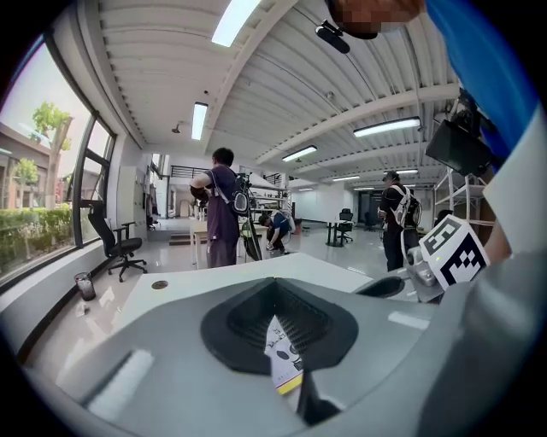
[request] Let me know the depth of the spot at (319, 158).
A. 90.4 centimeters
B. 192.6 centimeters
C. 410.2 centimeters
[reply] C.
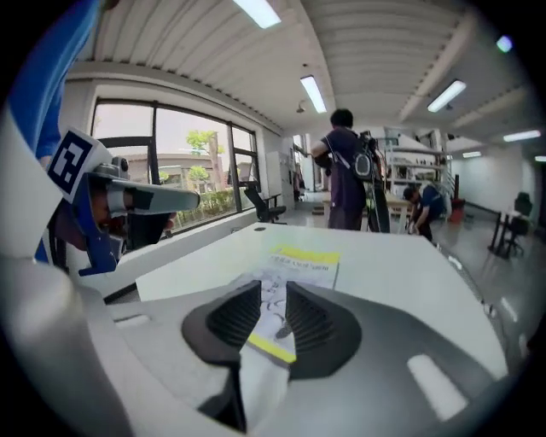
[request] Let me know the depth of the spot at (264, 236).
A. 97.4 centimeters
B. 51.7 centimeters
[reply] B.
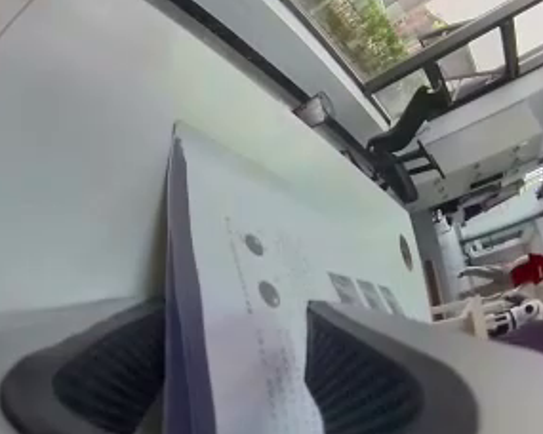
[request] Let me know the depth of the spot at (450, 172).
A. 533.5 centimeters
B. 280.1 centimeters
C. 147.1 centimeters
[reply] B.
